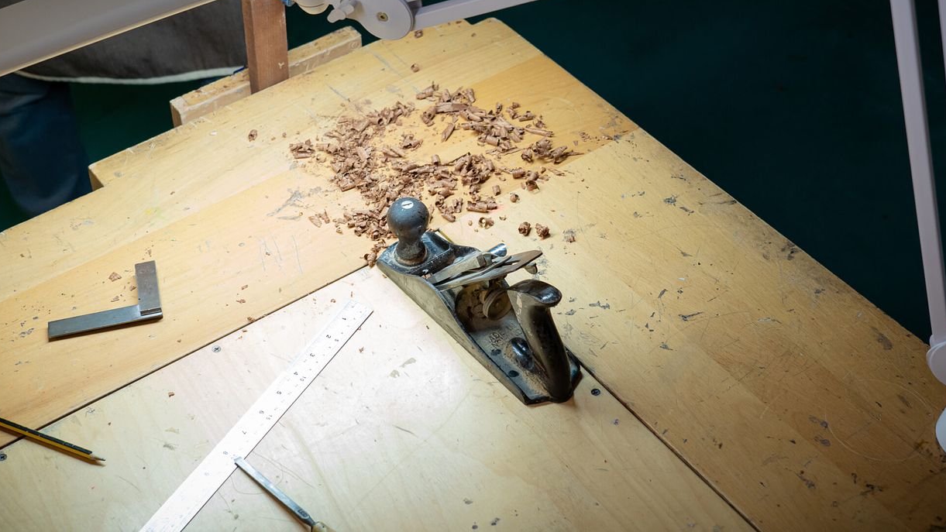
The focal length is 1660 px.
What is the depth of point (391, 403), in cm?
160.2
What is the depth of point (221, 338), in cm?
167.1
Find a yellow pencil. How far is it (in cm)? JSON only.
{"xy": [29, 433], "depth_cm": 158.3}
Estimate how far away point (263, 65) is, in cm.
196.7
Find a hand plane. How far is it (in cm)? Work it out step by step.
Location: (482, 305)
Endpoints: (387, 212), (572, 388)
Apparent span = sqrt((572 - 387)**2 + (388 - 212)**2) = 255 px
True span ~ 25.0 cm
Distance = focal length * true span / apparent span = 1660 * 25.0 / 255 = 162.7 cm
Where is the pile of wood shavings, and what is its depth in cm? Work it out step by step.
Location: (425, 171)
Endpoints: (295, 156), (579, 153)
Apparent span = sqrt((579 - 295)**2 + (156 - 153)**2) = 284 px
True span ~ 31.4 cm
Distance = focal length * true span / apparent span = 1660 * 31.4 / 284 = 183.5 cm
